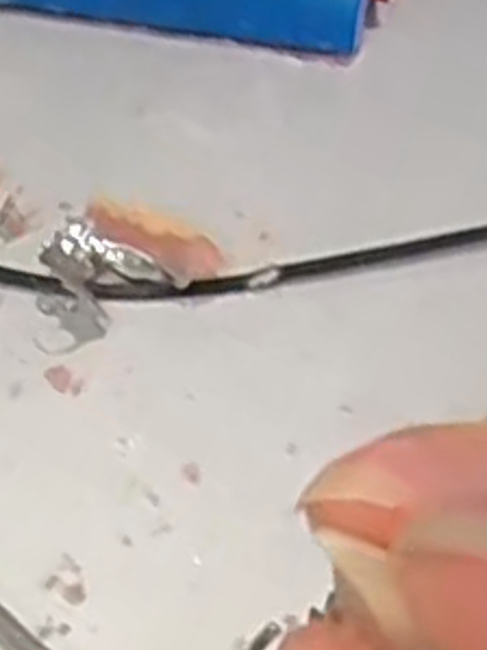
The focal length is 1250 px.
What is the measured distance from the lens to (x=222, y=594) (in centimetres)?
29.6

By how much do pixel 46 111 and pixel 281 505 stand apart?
0.210 metres

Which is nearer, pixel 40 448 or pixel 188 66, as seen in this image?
pixel 40 448

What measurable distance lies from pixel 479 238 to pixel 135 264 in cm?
11.0

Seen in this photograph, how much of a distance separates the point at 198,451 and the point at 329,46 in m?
0.236

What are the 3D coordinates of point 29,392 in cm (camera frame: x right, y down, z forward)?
(-6.0, 1.9, 35.3)

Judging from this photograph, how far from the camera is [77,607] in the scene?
29.6cm

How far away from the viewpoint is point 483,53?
20.41 inches

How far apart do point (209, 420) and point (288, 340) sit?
4.1 centimetres

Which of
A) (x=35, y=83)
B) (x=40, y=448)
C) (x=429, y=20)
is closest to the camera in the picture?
(x=40, y=448)

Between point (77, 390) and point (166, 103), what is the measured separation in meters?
0.162

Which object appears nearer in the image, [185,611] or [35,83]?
[185,611]

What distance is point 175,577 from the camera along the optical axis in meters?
0.302

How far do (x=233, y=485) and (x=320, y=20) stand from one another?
246mm

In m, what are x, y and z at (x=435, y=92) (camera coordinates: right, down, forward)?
(0.076, -0.091, 0.486)

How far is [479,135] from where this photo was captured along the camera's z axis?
0.455 metres

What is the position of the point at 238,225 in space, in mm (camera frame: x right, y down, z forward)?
(-2, -33, 417)

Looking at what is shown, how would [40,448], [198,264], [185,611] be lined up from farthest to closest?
[198,264] → [40,448] → [185,611]

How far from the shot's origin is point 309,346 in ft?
1.207

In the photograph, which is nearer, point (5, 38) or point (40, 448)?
point (40, 448)

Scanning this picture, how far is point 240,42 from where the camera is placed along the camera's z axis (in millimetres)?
518

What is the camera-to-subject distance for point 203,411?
1.134 ft

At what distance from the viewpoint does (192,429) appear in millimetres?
340
